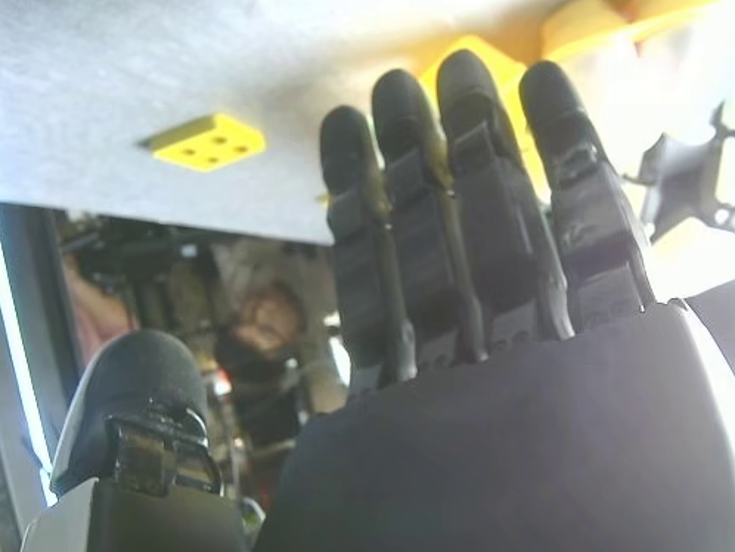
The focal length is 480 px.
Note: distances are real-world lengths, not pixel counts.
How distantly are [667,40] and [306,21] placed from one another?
0.158m

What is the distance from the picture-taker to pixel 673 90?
0.699 feet

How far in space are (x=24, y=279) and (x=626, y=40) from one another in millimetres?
497

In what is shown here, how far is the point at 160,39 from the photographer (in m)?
0.187

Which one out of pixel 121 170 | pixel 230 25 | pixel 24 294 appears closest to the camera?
pixel 230 25

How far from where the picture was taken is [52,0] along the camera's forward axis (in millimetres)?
157

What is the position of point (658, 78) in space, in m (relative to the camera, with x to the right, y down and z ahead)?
(0.134, -0.091, 0.213)

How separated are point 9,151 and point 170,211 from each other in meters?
0.133

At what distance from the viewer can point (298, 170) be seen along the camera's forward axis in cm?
35.1

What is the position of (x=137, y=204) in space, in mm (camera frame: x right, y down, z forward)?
(-149, -47, 342)

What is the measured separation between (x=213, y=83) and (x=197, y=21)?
0.042 meters

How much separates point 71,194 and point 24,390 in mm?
231

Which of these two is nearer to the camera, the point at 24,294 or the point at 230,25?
the point at 230,25

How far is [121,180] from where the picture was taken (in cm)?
30.0

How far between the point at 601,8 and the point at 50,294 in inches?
19.39

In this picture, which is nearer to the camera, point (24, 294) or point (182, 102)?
point (182, 102)

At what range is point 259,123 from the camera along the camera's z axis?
269mm

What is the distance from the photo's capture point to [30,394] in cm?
44.1

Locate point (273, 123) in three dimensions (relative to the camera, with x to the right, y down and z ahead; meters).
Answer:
(-0.049, -0.082, 0.273)

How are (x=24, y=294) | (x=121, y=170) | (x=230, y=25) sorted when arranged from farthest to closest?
(x=24, y=294), (x=121, y=170), (x=230, y=25)

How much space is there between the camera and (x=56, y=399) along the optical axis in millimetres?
458

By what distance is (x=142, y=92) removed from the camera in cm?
21.8

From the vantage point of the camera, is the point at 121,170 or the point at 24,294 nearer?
the point at 121,170
